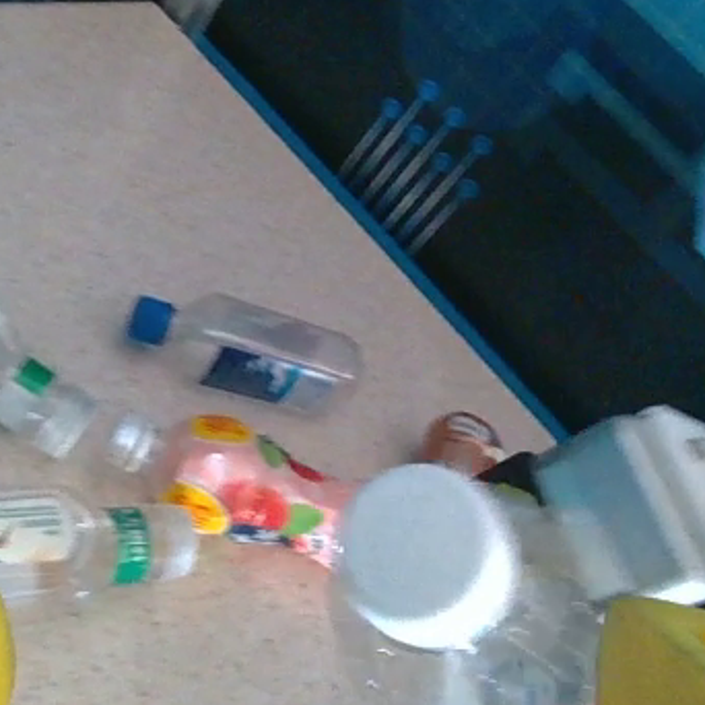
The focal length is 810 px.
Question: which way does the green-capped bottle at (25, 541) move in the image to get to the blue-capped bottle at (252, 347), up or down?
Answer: up

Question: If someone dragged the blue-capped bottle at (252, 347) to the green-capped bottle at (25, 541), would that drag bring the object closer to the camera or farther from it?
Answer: closer

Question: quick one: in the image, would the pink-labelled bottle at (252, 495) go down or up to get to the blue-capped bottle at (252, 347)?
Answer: up

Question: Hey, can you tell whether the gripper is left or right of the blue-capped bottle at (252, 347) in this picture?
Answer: right

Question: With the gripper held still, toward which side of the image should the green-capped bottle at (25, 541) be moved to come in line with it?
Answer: right

